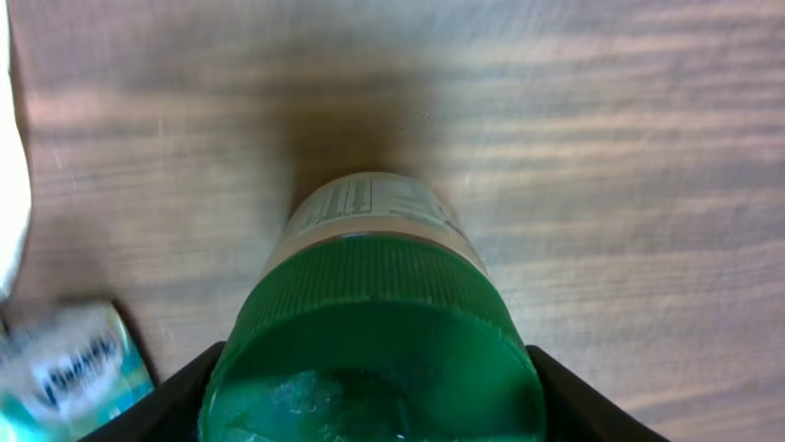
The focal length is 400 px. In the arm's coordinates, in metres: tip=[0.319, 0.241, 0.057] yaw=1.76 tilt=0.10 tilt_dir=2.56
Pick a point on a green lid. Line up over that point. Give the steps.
Green lid: pixel (374, 355)
Where the gripper would land: (388, 365)
Offset right in the image ≈ -0.004 m
Offset up in the image ≈ 0.018 m
Image right, in the arm's axes = (cos(yaw), sin(yaw)) = (cos(1.76), sin(1.76)) = (-0.188, 0.982)
Image up, in the arm's axes = (-sin(yaw), cos(yaw)) = (-0.982, -0.188)
Move = offset right × image right + offset up × image up = -0.004 × (-0.188, 0.982) + 0.018 × (-0.982, -0.188) = (-0.017, -0.007) m
New position = tip + move = (0.319, 0.241) + (-0.017, -0.007) = (0.302, 0.234) m
Length of the move = √((-0.017)² + (-0.007)²) = 0.018 m
Lined up before moving (within 0.02 m)? 0.018 < 0.02, so yes
